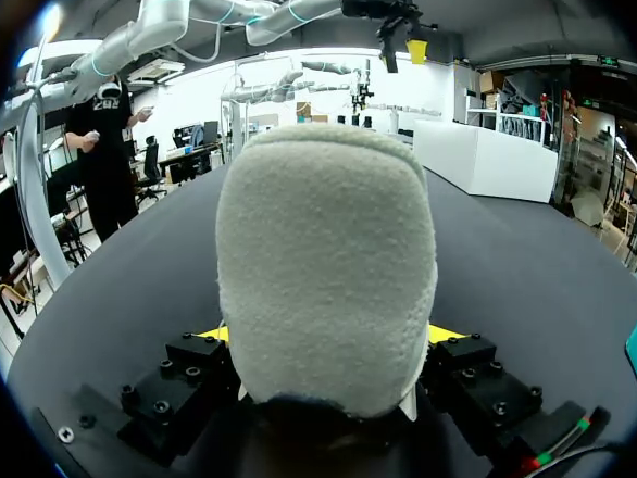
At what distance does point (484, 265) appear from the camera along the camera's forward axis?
187 millimetres

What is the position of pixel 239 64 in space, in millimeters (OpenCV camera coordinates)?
(-857, -1816, 1768)

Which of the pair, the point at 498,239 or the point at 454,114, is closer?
the point at 498,239

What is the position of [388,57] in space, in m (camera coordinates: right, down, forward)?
(0.118, -0.326, 0.296)

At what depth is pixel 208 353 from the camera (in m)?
0.07

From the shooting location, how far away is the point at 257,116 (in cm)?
398.8

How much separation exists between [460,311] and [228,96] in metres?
2.04

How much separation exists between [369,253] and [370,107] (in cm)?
418.3

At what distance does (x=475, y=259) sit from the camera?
0.20 meters

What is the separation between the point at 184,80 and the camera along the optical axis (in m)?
3.78

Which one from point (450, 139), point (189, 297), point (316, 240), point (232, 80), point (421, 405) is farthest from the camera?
point (232, 80)

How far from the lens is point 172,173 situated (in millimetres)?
3564

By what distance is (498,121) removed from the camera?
8.300 ft

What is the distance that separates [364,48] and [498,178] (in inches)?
184.27

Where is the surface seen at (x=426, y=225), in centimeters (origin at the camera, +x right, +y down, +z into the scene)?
(2.8, -0.4, 5.5)

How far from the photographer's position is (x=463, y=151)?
0.38m

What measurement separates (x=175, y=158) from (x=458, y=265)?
6.639ft

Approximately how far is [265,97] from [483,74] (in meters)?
4.41

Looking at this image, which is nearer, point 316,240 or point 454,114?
point 316,240

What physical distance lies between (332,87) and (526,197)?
2233 mm

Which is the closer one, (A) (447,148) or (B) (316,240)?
(B) (316,240)

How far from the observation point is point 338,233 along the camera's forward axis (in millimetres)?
53

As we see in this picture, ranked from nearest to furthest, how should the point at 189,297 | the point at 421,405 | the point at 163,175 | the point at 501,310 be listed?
1. the point at 421,405
2. the point at 501,310
3. the point at 189,297
4. the point at 163,175
